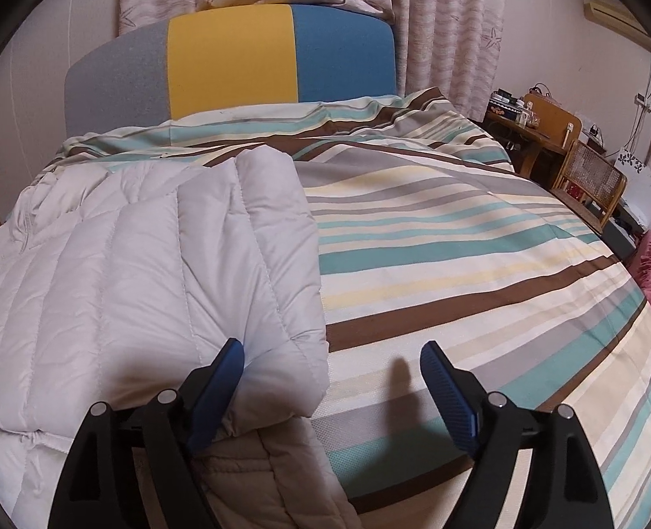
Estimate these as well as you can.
- the spot at <250, 369> depth (from camera) (cm): 9.7
- camera range to the spot at <161, 265> (cm): 11.1
- the spot at <404, 124> range from camera (cm): 66.4
- more distant of the spot at <493, 326> / the spot at <491, 168>: spot at <491, 168>
- camera depth of the spot at <491, 317> (cm): 15.1
- the spot at <161, 349> z-depth (cm): 8.8
